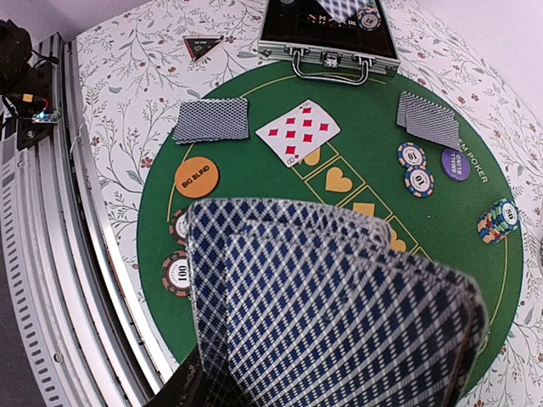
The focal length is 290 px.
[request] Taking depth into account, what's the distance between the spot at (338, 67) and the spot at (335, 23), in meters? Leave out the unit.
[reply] 0.097
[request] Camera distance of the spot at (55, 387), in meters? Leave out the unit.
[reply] 0.208
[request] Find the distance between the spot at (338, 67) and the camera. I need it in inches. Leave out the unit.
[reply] 14.8
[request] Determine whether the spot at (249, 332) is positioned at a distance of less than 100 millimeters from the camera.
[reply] yes
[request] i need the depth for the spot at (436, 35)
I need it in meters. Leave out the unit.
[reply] 0.443
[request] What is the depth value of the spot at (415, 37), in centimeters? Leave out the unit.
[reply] 43.1
